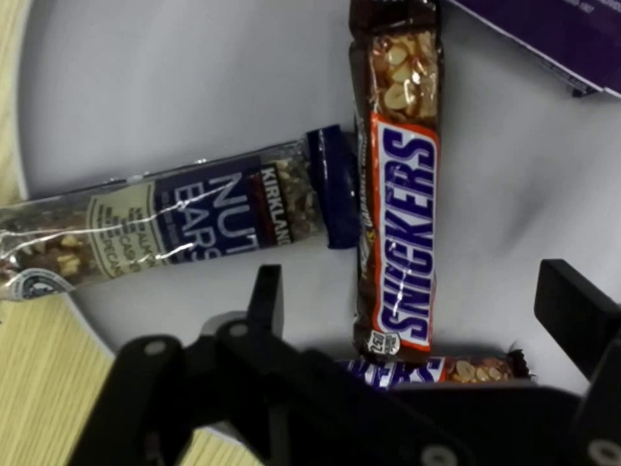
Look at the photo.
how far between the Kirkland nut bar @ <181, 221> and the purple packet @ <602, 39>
Around 146 mm, point to point.

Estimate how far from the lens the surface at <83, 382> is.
Its depth is about 226 mm.

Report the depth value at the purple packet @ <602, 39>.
Close to 140 mm.

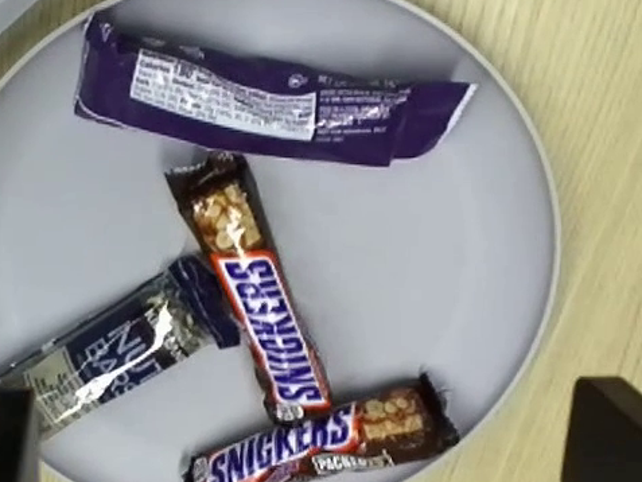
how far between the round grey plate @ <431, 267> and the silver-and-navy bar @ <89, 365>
Around 155 mm, point to point.

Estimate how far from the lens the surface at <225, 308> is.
Its depth is about 423 mm.

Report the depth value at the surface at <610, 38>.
Close to 416 mm.

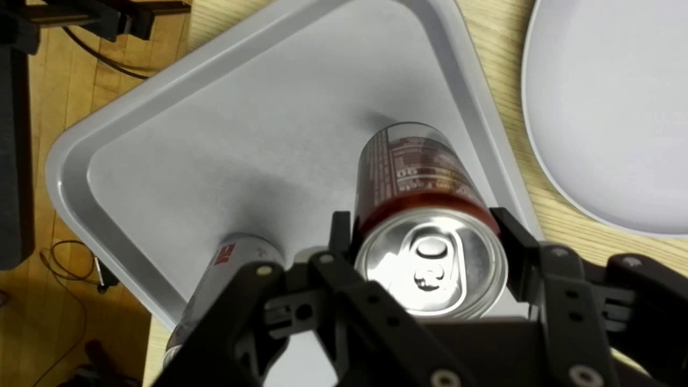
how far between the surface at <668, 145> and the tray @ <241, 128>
Around 292 mm, point to point.

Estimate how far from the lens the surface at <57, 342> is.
Its depth is about 1393 mm.

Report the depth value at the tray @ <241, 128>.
Close to 269 mm.

